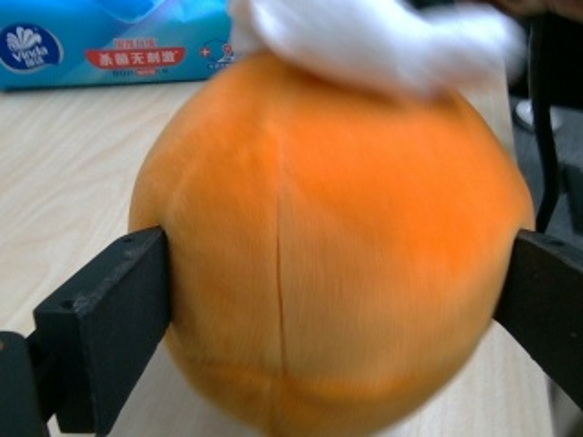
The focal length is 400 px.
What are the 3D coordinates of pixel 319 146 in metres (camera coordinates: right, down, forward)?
(0.006, -0.016, 0.090)

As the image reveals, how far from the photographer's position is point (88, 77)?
0.263m

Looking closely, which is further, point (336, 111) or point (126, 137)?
point (126, 137)

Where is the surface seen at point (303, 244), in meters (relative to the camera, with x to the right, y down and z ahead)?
(0.003, 0.005, 0.081)

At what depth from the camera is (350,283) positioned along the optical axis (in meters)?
0.086

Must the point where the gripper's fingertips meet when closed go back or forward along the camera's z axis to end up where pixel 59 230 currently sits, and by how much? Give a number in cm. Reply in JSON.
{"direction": "forward", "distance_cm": 8.5}

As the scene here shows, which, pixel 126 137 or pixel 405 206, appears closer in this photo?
pixel 405 206

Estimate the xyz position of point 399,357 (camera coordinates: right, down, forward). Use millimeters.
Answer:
(21, 27, 77)

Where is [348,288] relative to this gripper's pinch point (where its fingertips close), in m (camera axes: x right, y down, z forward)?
(0.001, 0.008, -0.027)

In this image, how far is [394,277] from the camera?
86mm

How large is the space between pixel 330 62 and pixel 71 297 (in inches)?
2.51

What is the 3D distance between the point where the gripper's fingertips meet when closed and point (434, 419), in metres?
0.096

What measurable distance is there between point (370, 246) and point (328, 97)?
1.30 inches

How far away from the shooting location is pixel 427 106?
8.5 cm

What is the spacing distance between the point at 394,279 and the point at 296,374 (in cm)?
2.9

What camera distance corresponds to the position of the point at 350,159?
3.51 inches

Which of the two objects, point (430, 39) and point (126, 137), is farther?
point (126, 137)

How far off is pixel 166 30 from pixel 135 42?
2.1 centimetres

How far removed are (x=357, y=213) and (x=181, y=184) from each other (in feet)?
0.124

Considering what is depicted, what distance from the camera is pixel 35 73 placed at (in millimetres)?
252

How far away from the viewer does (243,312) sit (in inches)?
3.12

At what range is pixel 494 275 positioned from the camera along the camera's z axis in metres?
0.083

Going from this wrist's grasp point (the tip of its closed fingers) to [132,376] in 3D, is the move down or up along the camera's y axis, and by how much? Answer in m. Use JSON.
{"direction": "down", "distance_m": 0.022}

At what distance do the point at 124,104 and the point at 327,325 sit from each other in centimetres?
24.3

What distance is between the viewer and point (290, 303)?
0.247 ft
